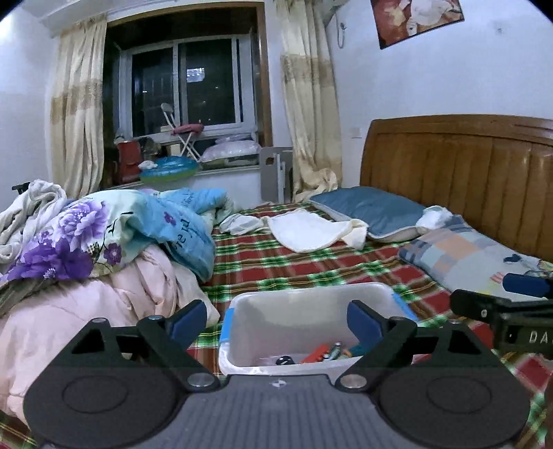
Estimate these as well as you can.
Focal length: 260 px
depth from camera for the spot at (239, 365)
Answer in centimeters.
35.1 centimeters
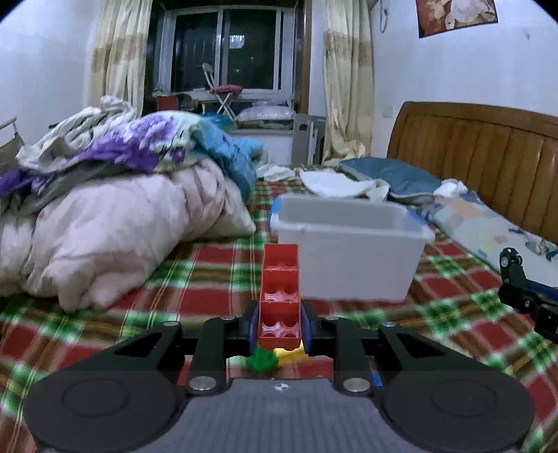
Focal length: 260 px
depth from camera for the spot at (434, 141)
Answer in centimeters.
119.8 centimeters
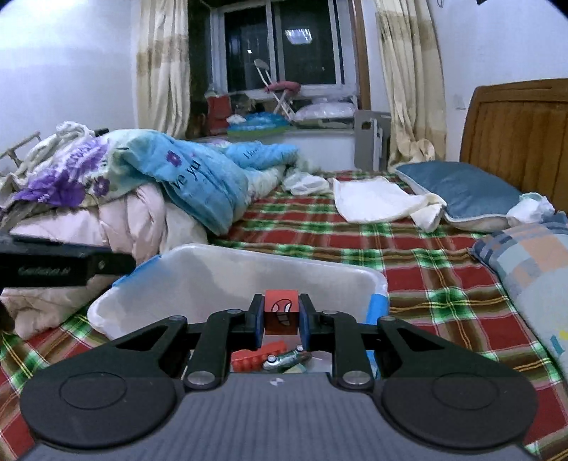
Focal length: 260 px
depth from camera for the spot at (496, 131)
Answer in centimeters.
81.8 centimeters
